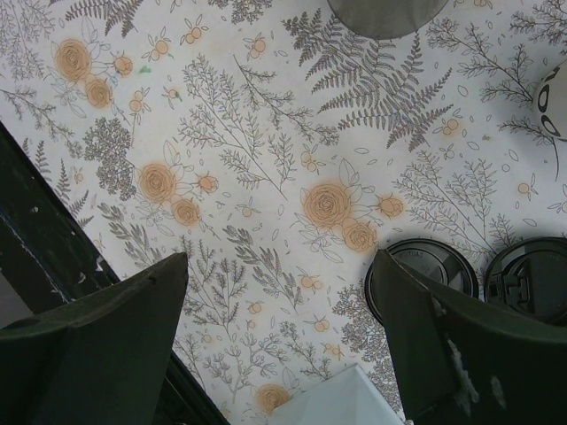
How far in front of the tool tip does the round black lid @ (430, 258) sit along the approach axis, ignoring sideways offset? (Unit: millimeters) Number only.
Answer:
87
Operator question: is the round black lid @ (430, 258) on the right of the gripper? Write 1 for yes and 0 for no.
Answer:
1
